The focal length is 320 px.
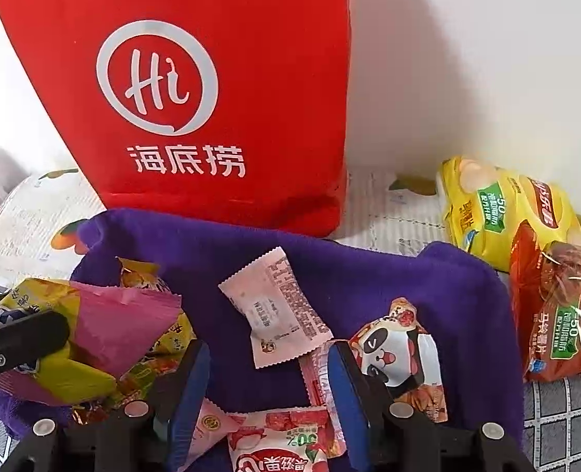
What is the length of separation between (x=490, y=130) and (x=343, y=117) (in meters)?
0.213

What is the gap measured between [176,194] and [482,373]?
0.263 meters

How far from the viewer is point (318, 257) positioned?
229mm

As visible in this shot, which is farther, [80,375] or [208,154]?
[208,154]

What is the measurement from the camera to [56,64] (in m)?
0.149

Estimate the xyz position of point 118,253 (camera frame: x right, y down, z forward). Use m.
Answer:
(-0.143, 0.013, 0.239)

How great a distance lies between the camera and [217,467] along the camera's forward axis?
155mm

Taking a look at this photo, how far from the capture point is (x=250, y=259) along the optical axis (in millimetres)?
241

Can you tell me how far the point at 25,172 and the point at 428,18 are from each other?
0.605 meters

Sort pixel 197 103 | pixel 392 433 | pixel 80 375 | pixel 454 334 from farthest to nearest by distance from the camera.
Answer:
1. pixel 454 334
2. pixel 197 103
3. pixel 80 375
4. pixel 392 433

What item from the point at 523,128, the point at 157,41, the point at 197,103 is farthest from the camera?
the point at 523,128

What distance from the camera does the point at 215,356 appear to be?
0.209 meters

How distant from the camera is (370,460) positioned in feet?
0.194

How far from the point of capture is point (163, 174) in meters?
0.230

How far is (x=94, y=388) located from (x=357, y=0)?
32.4cm

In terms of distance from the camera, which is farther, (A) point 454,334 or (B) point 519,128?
(B) point 519,128

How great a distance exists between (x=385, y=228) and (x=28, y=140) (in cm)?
50.7

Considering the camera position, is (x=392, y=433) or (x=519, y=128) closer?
(x=392, y=433)

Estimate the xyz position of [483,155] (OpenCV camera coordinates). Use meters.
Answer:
(0.214, -0.093, 0.301)

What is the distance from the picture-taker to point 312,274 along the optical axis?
231 mm

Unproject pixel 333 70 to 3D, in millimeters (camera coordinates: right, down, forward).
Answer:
(24, -88, 152)

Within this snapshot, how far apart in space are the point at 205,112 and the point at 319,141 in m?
0.072

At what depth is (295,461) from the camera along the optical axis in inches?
5.83
